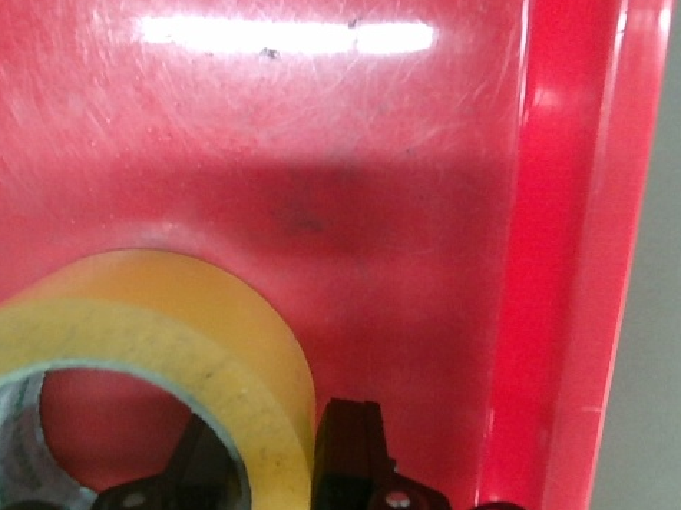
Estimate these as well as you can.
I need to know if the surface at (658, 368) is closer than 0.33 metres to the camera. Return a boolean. True
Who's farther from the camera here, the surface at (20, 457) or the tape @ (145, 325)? The surface at (20, 457) lies farther out.
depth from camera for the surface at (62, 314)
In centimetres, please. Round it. It's about 12 centimetres away.
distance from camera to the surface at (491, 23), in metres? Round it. The depth is 0.15 metres.
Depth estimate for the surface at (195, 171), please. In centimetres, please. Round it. Maybe 16 centimetres.
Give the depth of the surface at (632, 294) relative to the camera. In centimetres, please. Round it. I'd say 18 centimetres.
